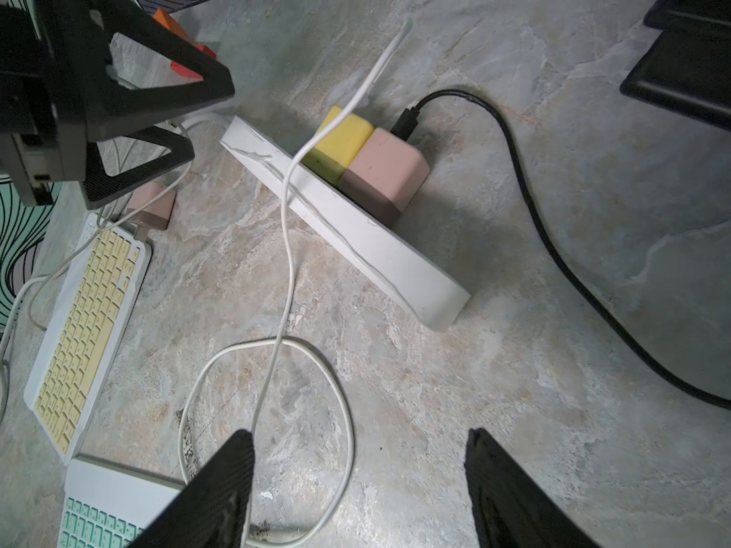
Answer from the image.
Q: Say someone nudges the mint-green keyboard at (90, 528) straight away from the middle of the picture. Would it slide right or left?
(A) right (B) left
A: B
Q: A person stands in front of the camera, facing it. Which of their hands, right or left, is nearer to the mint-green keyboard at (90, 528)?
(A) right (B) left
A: A
